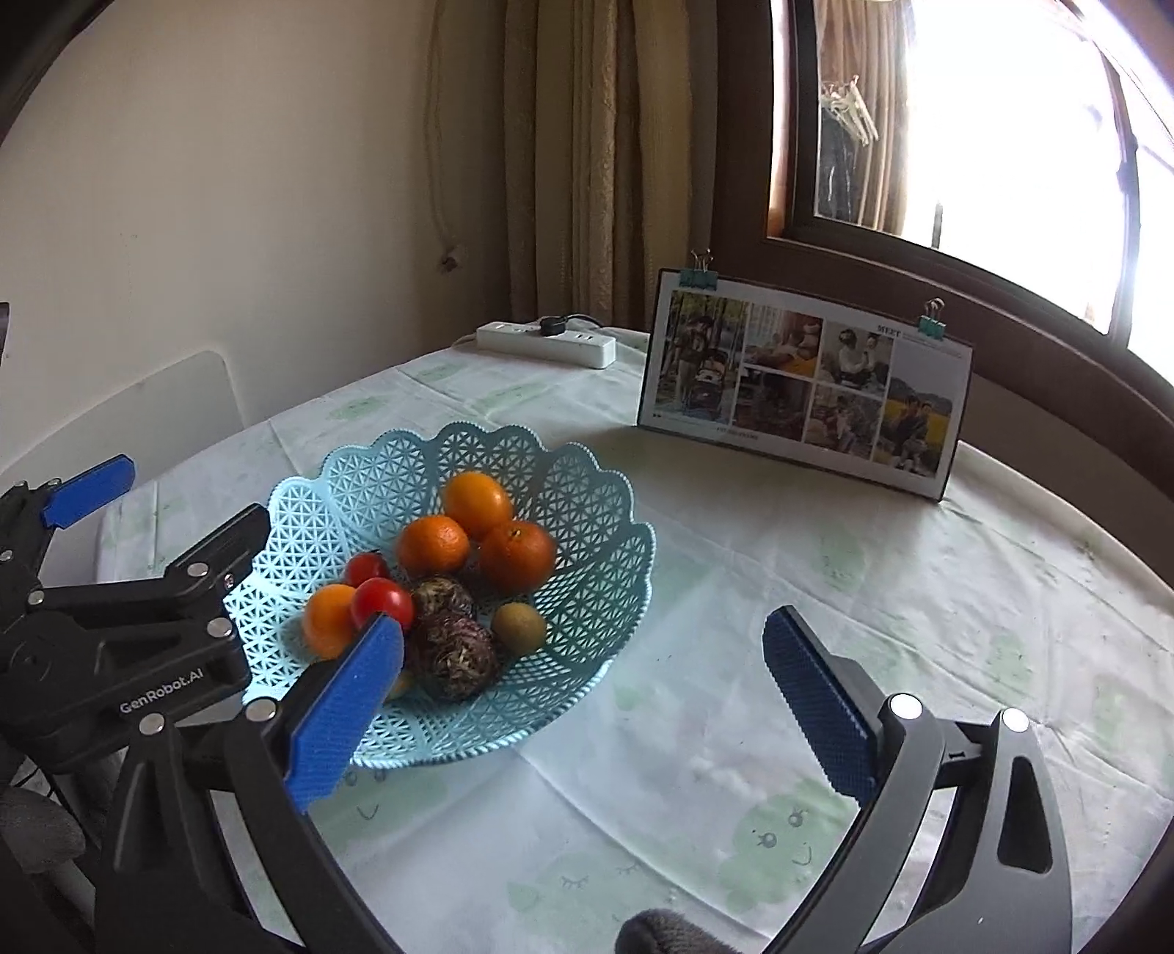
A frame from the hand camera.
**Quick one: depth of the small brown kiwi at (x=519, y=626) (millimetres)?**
192 millimetres

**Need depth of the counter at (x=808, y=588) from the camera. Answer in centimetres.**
24.2 centimetres

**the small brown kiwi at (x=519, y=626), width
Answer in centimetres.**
2.3 centimetres

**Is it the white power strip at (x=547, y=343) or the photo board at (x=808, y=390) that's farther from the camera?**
the white power strip

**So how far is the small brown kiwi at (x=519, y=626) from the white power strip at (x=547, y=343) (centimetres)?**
41.2 centimetres

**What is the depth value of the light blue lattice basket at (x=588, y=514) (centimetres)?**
24.5 centimetres

